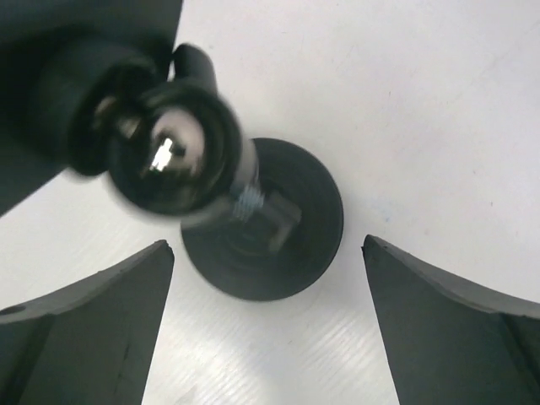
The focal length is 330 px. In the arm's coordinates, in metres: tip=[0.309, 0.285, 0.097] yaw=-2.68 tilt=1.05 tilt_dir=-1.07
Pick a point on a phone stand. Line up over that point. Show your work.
Phone stand: pixel (295, 212)
Where the gripper would land: (276, 250)
Offset right in the image ≈ 0.013 m
Offset up in the image ≈ 0.026 m
Image right, in the arm's axes = (cos(yaw), sin(yaw)) = (cos(-2.68), sin(-2.68)) = (-0.895, -0.445)
Image up, in the arm's axes = (-sin(yaw), cos(yaw)) = (0.445, -0.895)
Move = offset right × image right + offset up × image up = 0.013 × (-0.895, -0.445) + 0.026 × (0.445, -0.895) = (0.000, -0.029) m
Target = tip + move = (0.309, 0.285) + (0.000, -0.029) = (0.309, 0.256) m
Length of the move = √(0.000² + (-0.029)²) = 0.029 m
Lined up to begin with (within 0.02 m)? 0.029 ≥ 0.02, so no
